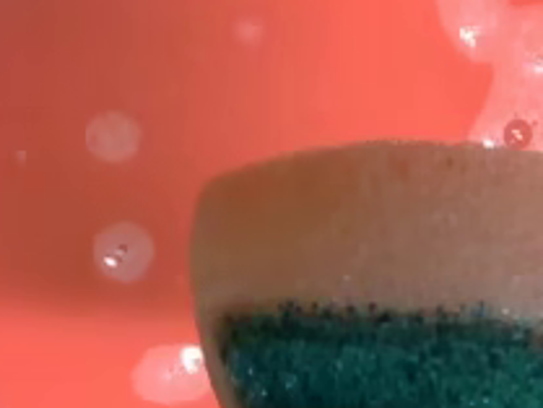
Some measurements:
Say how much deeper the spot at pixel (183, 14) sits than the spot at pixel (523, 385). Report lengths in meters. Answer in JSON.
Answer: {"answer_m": 0.165}
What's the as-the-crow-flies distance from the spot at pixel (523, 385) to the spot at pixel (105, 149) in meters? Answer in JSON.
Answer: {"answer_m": 0.183}
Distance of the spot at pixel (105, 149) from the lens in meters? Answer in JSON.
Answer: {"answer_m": 0.237}
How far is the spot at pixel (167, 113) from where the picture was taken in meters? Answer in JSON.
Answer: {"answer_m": 0.237}
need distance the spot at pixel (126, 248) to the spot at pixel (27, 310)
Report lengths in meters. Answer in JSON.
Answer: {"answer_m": 0.031}
